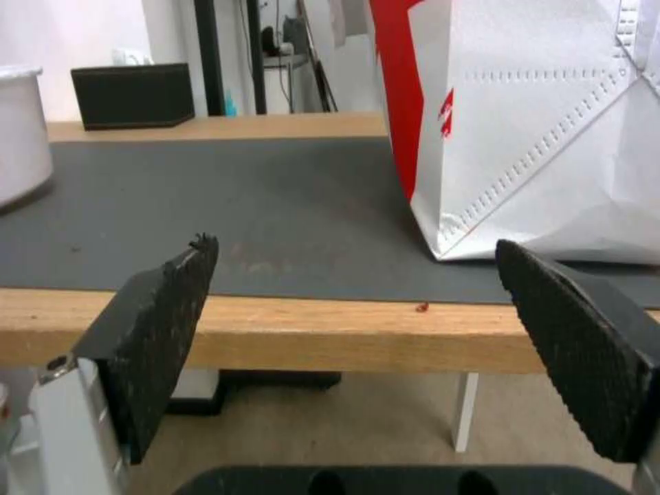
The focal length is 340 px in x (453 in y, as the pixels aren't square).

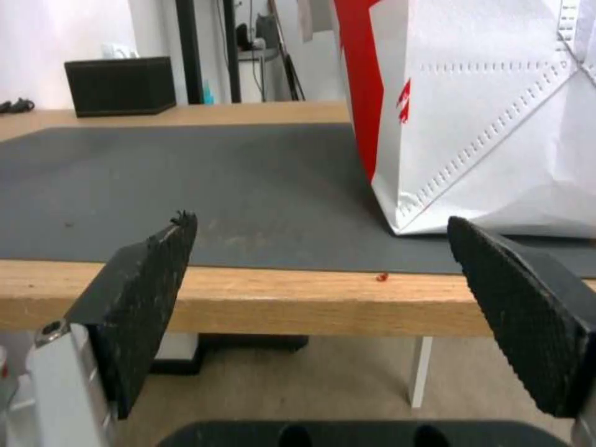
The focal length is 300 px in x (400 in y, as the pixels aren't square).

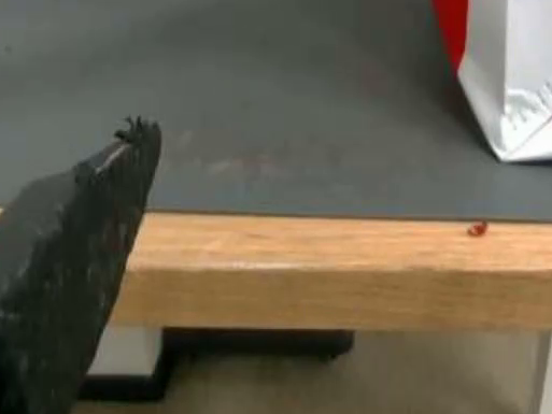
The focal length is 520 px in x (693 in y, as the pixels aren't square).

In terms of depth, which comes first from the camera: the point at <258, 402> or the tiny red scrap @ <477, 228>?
the tiny red scrap @ <477, 228>
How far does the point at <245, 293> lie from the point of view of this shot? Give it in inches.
9.0 inches
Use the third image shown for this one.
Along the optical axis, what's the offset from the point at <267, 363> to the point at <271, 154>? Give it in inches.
-39.5 inches
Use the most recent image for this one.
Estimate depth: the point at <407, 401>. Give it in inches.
45.5 inches
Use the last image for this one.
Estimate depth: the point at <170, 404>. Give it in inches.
48.6 inches
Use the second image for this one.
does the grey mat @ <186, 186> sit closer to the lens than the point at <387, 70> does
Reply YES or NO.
NO
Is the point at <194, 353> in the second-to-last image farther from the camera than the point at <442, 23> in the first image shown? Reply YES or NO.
YES
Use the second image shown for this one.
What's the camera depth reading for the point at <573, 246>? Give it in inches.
9.1 inches
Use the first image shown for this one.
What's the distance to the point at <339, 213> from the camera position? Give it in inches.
13.3 inches
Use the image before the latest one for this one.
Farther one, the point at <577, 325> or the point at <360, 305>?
the point at <360, 305>
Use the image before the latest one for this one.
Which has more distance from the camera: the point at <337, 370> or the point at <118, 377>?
the point at <337, 370>
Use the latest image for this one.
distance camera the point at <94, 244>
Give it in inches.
4.0 inches
